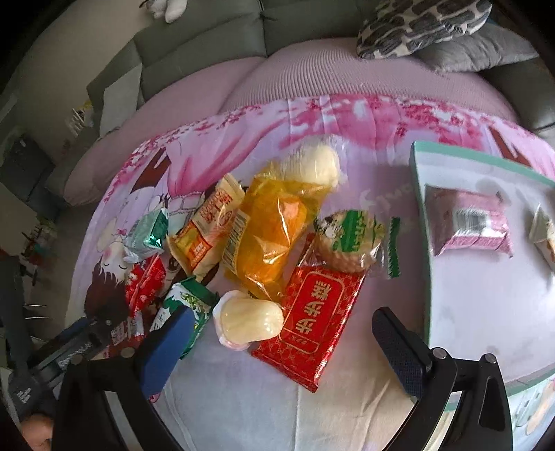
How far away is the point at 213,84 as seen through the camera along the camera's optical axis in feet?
1.699

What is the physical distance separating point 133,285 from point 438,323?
0.271m

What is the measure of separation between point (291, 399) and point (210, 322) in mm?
100

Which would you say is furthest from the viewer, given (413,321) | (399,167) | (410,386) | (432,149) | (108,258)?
(108,258)

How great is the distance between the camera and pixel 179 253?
0.634ft

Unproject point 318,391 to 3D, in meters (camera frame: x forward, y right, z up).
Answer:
(0.131, 0.028, -0.110)

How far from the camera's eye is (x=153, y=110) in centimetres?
59.1

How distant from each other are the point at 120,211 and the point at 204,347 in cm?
28.6

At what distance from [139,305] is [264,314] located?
136 millimetres

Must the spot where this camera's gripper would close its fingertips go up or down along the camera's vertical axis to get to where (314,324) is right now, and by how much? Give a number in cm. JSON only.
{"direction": "down", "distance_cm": 2.2}

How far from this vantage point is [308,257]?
15.9 cm

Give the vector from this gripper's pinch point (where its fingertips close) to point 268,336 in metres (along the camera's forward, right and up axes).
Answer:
(0.008, -0.010, -0.027)

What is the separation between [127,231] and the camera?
26.6 centimetres

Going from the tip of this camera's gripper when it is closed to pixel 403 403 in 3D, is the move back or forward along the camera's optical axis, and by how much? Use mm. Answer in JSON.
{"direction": "back", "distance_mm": 24}

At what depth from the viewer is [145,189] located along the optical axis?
290 millimetres

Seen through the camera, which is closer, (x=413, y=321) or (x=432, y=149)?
(x=413, y=321)

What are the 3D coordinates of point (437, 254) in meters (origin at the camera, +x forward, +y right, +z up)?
(0.126, 0.114, -0.007)

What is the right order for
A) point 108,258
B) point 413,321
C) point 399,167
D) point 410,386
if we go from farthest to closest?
point 108,258 > point 399,167 > point 413,321 > point 410,386

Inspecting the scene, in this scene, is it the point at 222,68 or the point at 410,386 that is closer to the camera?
the point at 410,386

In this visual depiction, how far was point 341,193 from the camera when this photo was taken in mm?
197

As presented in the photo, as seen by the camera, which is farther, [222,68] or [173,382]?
[222,68]

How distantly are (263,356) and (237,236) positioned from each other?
9.5 centimetres

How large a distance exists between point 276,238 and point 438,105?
0.337m

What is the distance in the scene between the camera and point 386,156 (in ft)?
0.658

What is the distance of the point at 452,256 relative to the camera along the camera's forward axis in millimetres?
137

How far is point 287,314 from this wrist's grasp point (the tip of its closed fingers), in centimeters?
3.2

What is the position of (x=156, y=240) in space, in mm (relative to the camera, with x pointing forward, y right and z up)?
(219, -146, 5)
